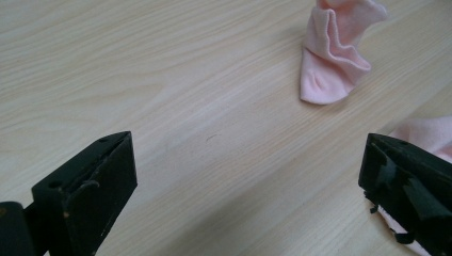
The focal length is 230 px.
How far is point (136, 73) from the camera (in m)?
0.187
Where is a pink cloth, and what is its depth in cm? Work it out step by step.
Position in the image: (335, 66)
Opposite edges: (306, 40), (362, 57)
Size in pixels = sqrt((362 - 306)^2 + (57 - 40)^2) = 59 px
Physical size: about 4.7 cm
Depth = focal length * physical size / size in pixels = 230 * 4.7 / 59 = 18.3 cm
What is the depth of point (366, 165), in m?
0.084
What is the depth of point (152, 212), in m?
0.142
